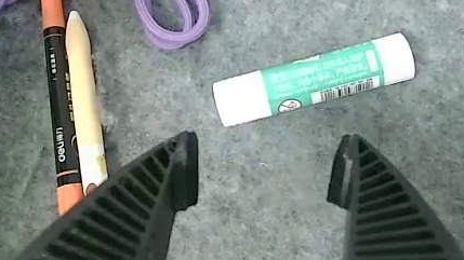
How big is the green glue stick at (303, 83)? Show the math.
Actual size ≈ 8.4 cm
Opposite edges: (217, 106), (412, 54)
Size in the image = √((412 − 217)² + (106 − 54)²) = 202 px
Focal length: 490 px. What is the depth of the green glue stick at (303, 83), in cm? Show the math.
Distance from the camera = focal length × actual size ÷ size in the image = 490 × 8.4 ÷ 202 = 20.4 cm
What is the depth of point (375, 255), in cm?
8.8
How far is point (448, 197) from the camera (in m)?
0.196
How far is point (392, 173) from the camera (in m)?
0.112
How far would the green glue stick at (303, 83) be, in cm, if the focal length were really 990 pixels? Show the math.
Distance from the camera = focal length × actual size ÷ size in the image = 990 × 8.4 ÷ 202 = 41.2 cm
